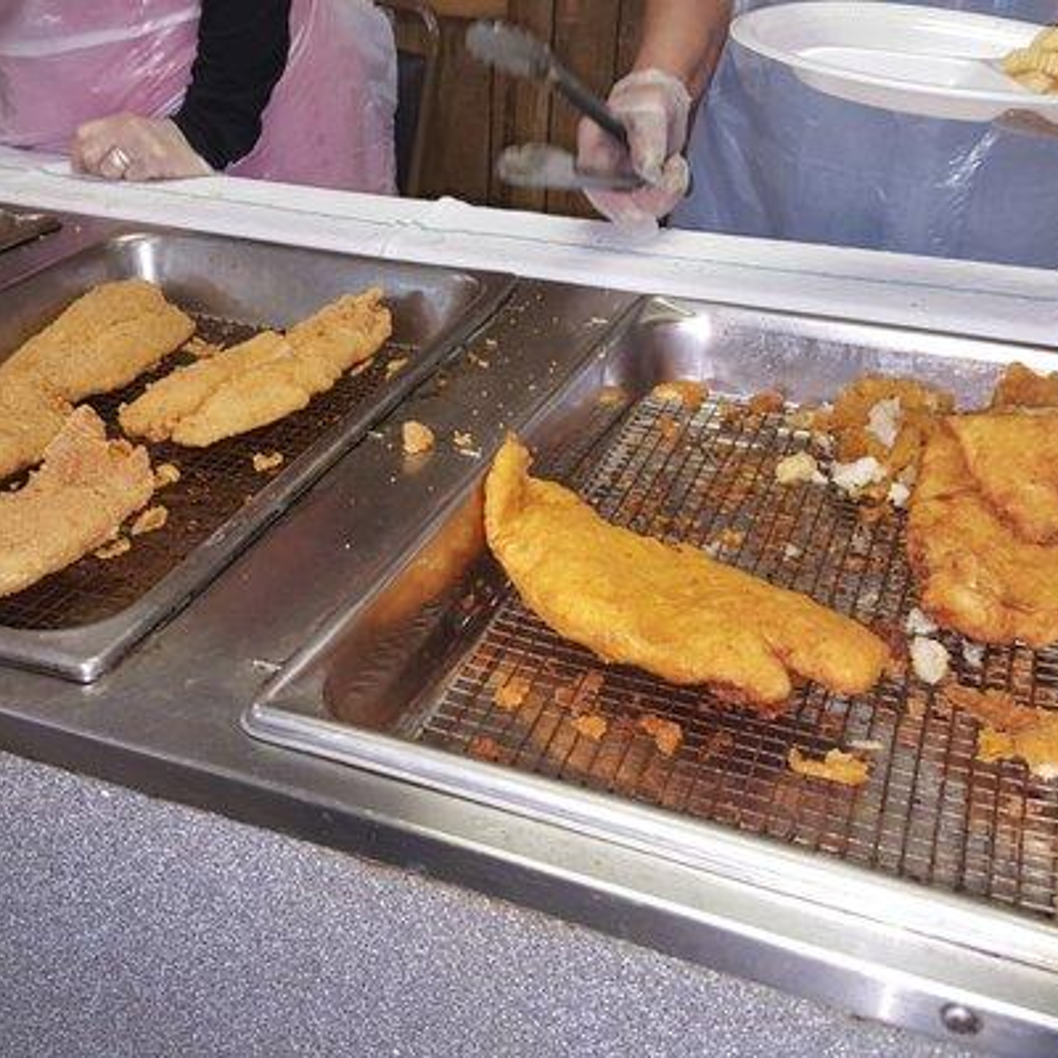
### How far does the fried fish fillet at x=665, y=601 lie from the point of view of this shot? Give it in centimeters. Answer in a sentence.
From the viewpoint of this photo, the fried fish fillet at x=665, y=601 is 91.2 cm away.

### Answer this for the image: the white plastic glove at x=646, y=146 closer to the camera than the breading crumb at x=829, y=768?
No.

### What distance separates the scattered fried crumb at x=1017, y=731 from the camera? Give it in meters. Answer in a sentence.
In this image, the depth of the scattered fried crumb at x=1017, y=731 is roughly 0.872 m.

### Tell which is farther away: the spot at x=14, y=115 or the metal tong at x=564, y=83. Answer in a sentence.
Seen from the camera, of the spot at x=14, y=115 and the metal tong at x=564, y=83 the further one is the spot at x=14, y=115.

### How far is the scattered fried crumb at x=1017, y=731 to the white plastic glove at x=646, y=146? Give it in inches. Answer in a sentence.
Between the scattered fried crumb at x=1017, y=731 and the white plastic glove at x=646, y=146, the distance is 20.3 in.

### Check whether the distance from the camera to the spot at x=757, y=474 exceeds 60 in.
No.

